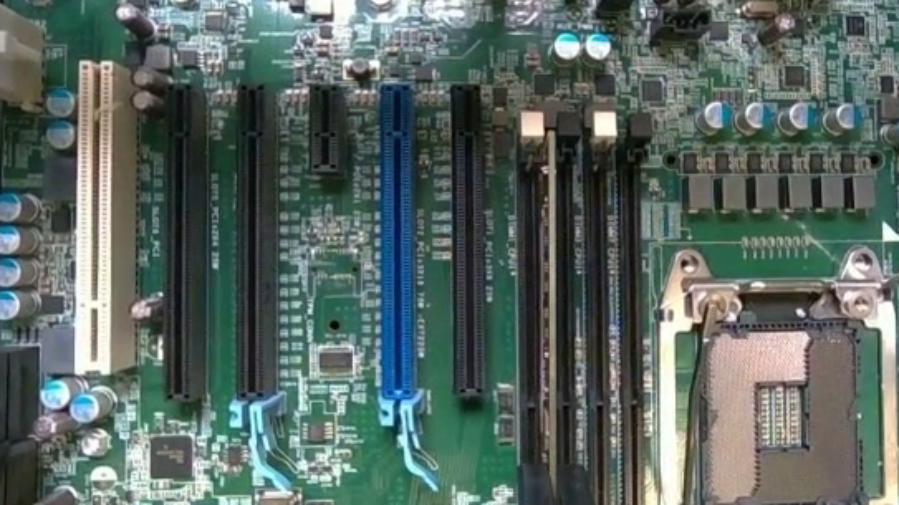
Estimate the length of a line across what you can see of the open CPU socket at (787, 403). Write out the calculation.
True size ≈ 7.8 cm
Edges: (659, 406), (898, 401)
Apparent size = √((898 − 659)² + (406 − 401)²) = 239 px
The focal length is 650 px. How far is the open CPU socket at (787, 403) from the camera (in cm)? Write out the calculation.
Depth = focal length × true size ÷ apparent size = 650 × 7.8 ÷ 239 = 21.2 cm
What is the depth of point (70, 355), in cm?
18.6
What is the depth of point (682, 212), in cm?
20.3
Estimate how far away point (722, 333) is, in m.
0.201
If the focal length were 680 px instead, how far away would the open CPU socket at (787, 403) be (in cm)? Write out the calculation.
Depth = focal length × true size ÷ apparent size = 680 × 7.8 ÷ 239 = 22.2 cm
